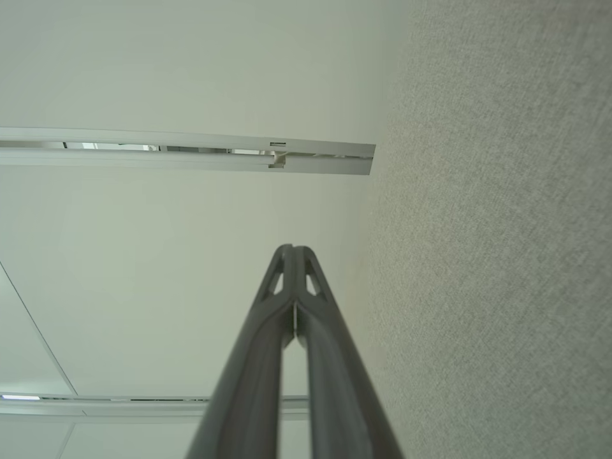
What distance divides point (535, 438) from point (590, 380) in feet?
0.16

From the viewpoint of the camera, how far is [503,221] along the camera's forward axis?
0.596 feet

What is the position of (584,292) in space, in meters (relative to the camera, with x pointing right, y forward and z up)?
(0.118, 0.139, -0.027)

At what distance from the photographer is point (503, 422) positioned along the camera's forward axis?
0.18 metres

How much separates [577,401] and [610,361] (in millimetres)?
27

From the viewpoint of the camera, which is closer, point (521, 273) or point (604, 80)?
point (604, 80)

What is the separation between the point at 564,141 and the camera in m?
0.15

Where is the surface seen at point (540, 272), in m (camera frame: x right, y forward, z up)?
(0.114, 0.159, -0.021)

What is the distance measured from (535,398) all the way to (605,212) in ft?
0.32

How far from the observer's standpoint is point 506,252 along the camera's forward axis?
180mm

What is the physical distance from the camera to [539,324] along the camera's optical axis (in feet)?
0.53

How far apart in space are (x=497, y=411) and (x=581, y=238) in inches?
4.35

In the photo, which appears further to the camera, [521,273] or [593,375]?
[521,273]

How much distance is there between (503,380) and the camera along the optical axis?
0.18 meters

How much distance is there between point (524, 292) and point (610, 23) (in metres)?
0.12

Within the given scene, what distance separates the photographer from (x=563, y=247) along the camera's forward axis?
148 millimetres

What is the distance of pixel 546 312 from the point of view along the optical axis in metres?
0.16

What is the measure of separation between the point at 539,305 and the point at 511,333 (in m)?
0.03

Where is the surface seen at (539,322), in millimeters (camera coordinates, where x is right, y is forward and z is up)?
(114, 160, -46)

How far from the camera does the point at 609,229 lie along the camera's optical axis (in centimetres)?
12.8
